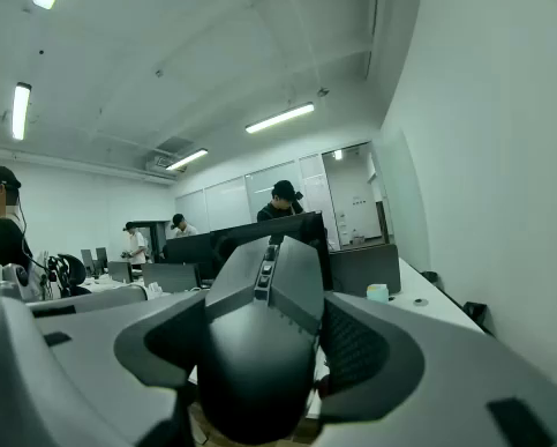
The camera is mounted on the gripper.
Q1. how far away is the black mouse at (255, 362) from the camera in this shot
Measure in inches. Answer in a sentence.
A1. The distance from the camera to the black mouse at (255, 362) is 2.5 inches.

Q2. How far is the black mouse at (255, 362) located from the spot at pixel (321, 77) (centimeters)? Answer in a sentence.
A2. The straight-line distance between the black mouse at (255, 362) and the spot at pixel (321, 77) is 360.7 centimeters.

